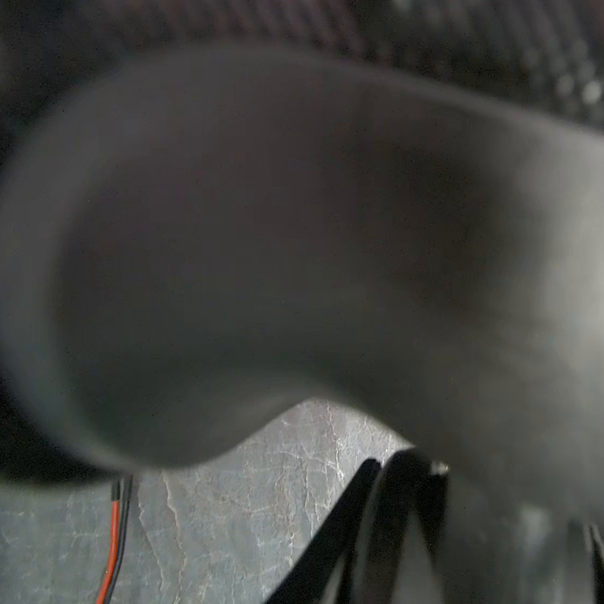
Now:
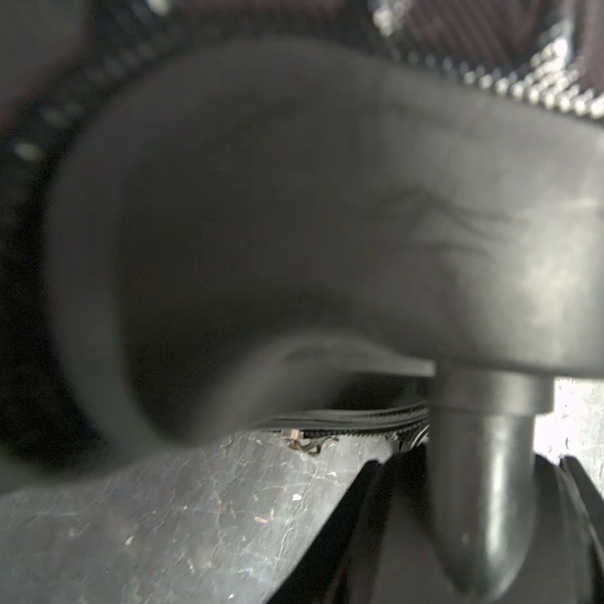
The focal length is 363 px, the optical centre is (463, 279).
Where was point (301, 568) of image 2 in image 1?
on the gripper
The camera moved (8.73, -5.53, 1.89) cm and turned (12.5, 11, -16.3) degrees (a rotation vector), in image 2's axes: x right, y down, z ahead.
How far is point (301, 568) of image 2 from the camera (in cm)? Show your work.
Match in image 1: it moves with the camera, so can't triangulate
Depth by eye ≈ 6.3 cm
